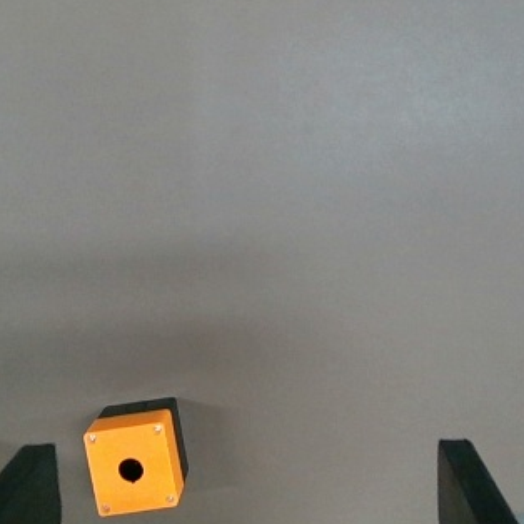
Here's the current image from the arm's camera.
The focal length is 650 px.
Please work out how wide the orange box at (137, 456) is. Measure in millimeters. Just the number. 83
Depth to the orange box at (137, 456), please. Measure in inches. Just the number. 22.3
